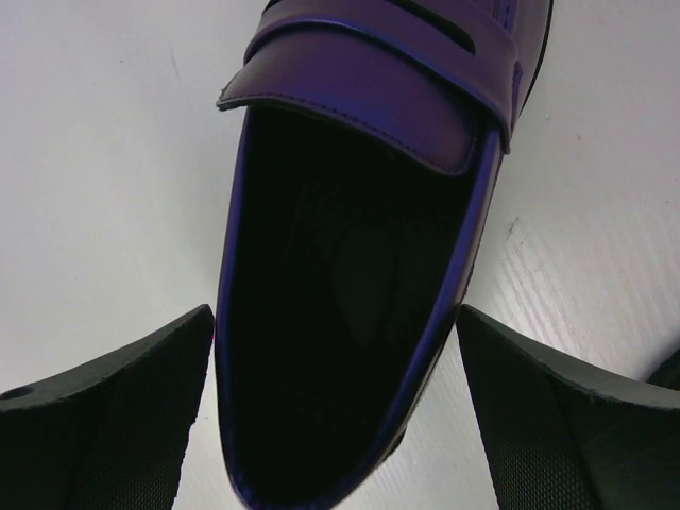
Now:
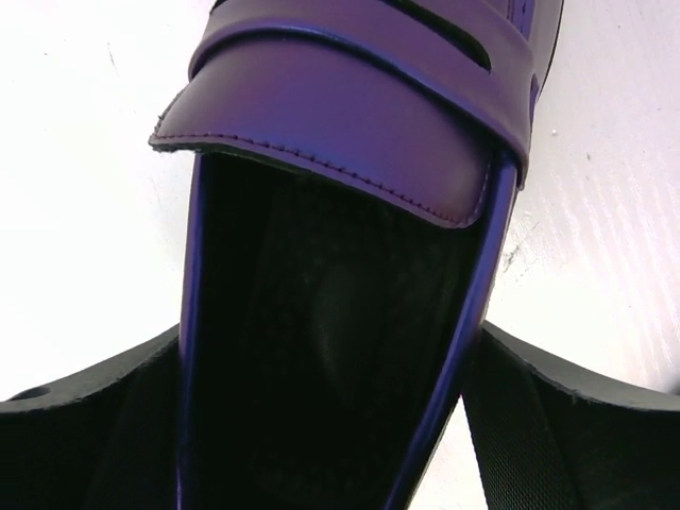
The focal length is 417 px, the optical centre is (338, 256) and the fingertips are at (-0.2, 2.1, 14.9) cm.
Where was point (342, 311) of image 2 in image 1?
[361, 264]
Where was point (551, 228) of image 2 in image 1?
[547, 201]
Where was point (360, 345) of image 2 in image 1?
[376, 293]
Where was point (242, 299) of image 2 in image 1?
[279, 250]
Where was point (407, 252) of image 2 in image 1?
[416, 215]
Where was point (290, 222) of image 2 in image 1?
[319, 190]
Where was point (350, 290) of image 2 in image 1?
[367, 247]
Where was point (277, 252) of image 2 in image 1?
[308, 214]
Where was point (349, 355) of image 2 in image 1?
[366, 301]
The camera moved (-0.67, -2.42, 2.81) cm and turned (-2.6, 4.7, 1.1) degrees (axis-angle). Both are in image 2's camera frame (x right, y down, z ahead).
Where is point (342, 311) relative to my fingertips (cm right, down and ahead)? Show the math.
Same point in image 1: (361, 264)
Lens distortion: small
Without the rotation = (361, 264) rotated by (2.6, -4.7, -1.1) degrees = (327, 245)
Shift in y = 245 - 311 = -66 px
Pixels from centre = 245 - 256 = -11 px
Depth = (focal length · move down - pixels from centre · move ahead) / shift = (417 · (-2.42) - (-11) · 2.81) / (-66) = (-1009.14 - (-30.91)) / (-66) = -978.23 / (-66) = 14.8 cm
Right of the camera = (x - centre x) · depth / focal length = (342 - 338) · 14.8 / 417 = 0.1 cm
Down from the camera = (y - centre y) · depth / focal length = (311 - 256) · 14.8 / 417 = 2.0 cm
From the fingertips = (right, down, depth) - fingertips = (0.1, 2.0, 14.8) - (-0.2, 2.1, 14.9) = (0.3, -0.1, -0.1) cm
Would closing now pinch that exact spot? yes
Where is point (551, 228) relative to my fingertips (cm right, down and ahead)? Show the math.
Same point in image 1: (547, 201)
Lens distortion: small
Without the rotation = (547, 201) rotated by (2.6, -4.7, -1.1) degrees = (506, 180)
Shift in y = 180 - 228 = -48 px
Pixels from centre = 180 - 256 = -76 px
Depth = (focal length · move down - pixels from centre · move ahead) / shift = (417 · (-2.42) - (-76) · 2.81) / (-48) = (-1009.14 - (-213.56)) / (-48) = -795.58 / (-48) = 16.6 cm
Right of the camera = (x - centre x) · depth / focal length = (551 - 338) · 16.6 / 417 = 8.5 cm
Down from the camera = (y - centre y) · depth / focal length = (228 - 256) · 16.6 / 417 = -1.1 cm
From the fingertips = (right, down, depth) - fingertips = (8.5, -1.1, 16.6) - (-0.2, 2.1, 14.9) = (8.7, -3.2, 1.7) cm
Would closing now pinch that exact spot? no
